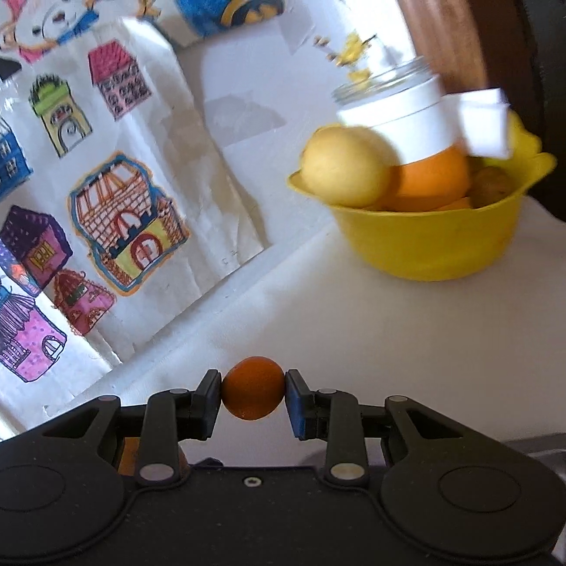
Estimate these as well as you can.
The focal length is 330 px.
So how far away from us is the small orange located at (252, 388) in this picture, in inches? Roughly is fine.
Depth: 5 in.
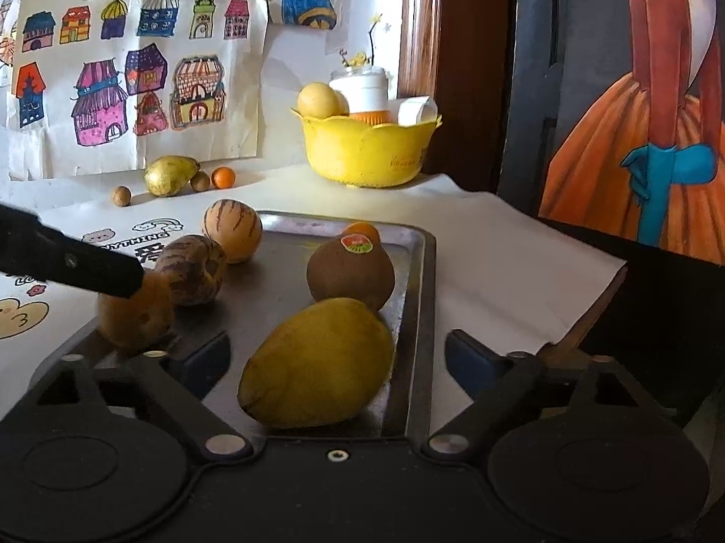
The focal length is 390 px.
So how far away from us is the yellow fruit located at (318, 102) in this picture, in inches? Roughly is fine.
Depth: 18 in.
